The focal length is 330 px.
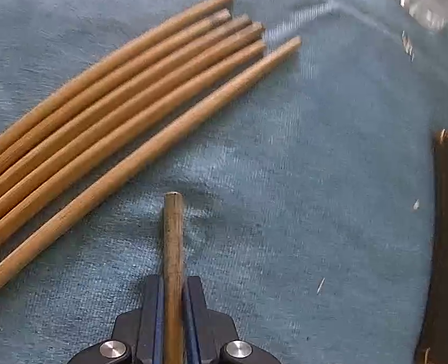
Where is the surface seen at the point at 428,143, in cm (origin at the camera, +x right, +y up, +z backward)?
(14.8, 2.8, -20.0)

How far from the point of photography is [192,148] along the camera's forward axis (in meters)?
0.14

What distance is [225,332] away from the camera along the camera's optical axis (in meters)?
0.09

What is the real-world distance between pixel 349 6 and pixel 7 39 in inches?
9.09

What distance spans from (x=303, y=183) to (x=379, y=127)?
7.4cm

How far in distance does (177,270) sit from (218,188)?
41 mm

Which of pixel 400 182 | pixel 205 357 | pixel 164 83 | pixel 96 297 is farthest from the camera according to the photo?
pixel 400 182

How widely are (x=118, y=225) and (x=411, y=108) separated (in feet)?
0.68

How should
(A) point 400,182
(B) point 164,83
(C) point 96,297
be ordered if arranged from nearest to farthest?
(C) point 96,297 → (B) point 164,83 → (A) point 400,182

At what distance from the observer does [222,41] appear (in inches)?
6.29

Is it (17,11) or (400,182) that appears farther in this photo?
(400,182)

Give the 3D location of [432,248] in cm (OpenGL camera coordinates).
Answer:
(13.9, -4.0, -18.0)

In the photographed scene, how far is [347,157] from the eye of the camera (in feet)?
0.56

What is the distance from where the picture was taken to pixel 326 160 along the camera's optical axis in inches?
6.52

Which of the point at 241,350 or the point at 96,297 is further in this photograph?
the point at 96,297

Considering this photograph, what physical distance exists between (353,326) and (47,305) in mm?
148

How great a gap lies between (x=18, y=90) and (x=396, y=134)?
0.713ft

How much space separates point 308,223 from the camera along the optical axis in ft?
0.50

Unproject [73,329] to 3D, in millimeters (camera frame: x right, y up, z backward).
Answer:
(-59, -60, -111)

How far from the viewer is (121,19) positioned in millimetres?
150

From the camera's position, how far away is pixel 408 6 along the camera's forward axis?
0.25 meters

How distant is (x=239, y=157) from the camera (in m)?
0.15
